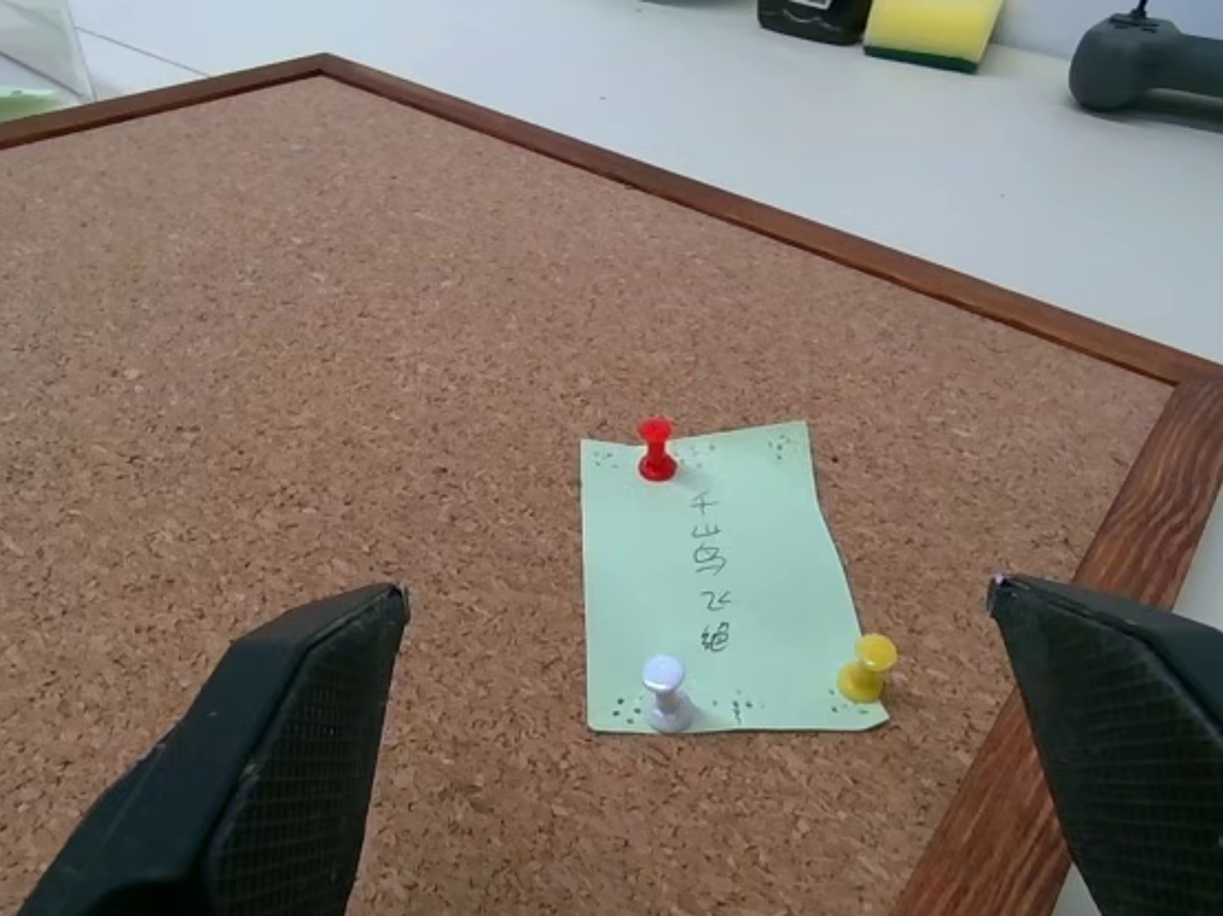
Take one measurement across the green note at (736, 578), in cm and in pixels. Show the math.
Real size ≈ 5.0 cm
Endpoints: (586, 583), (844, 576)
Size in the image = √((844 − 586)² + (583 − 576)²) = 258 px
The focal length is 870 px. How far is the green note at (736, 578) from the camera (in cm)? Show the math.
Depth = focal length × real size ÷ size in the image = 870 × 5.0 ÷ 258 = 16.9 cm
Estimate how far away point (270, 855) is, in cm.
6.5
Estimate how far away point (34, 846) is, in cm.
12.1
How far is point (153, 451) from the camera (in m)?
0.185
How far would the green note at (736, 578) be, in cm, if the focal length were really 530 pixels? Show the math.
Depth = focal length × real size ÷ size in the image = 530 × 5.0 ÷ 258 = 10.3 cm
